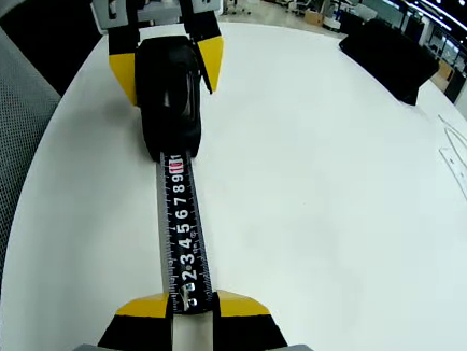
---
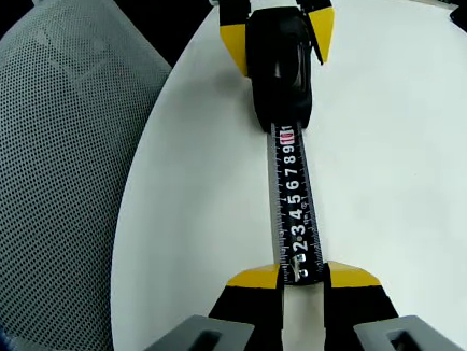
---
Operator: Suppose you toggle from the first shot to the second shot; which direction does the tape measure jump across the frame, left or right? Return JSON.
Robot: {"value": "right"}
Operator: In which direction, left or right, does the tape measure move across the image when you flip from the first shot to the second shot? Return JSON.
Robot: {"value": "right"}
